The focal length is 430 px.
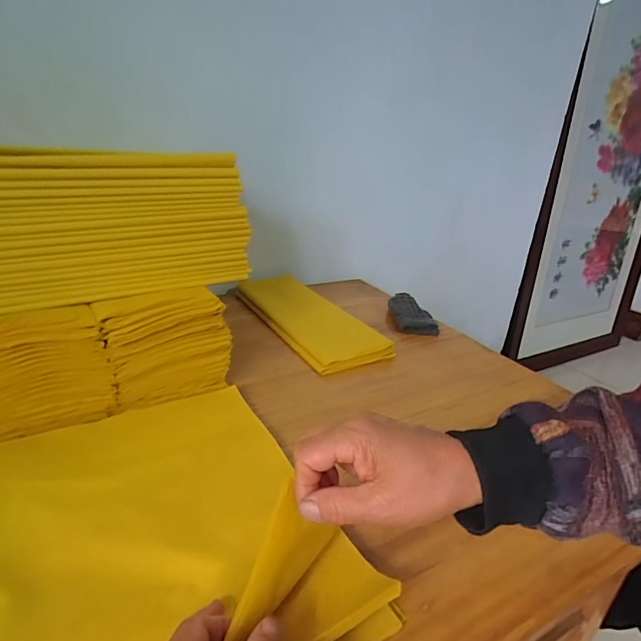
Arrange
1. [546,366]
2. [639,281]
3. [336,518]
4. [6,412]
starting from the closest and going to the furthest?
[336,518], [6,412], [546,366], [639,281]

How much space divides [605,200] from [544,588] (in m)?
1.502

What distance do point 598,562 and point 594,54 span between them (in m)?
1.423

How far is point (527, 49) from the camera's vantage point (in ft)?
2.752

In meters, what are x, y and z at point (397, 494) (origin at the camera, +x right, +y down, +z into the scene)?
(0.045, 0.102, 0.250)

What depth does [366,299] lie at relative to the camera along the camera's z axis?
32.06 inches

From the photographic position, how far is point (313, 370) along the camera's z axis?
56.2 centimetres

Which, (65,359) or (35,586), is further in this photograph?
(65,359)

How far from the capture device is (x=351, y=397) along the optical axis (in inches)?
20.32

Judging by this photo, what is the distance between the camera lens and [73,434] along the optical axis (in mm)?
400

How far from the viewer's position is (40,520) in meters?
0.310

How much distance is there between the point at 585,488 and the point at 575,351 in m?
1.608

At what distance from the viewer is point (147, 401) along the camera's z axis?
18.07 inches

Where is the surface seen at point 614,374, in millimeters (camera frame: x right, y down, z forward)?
(1156, 213, 1694)

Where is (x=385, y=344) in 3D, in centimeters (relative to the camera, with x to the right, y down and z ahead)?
(9.2, 3.5, 60.7)

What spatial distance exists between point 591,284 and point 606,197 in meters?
0.312

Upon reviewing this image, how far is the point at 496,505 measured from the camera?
0.904 feet

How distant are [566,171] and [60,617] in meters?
1.498

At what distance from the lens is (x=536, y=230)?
131.5 centimetres

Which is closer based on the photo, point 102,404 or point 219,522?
point 219,522

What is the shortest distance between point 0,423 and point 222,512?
0.767 feet

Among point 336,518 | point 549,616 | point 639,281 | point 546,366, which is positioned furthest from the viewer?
point 639,281

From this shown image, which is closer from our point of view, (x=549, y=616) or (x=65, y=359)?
(x=549, y=616)
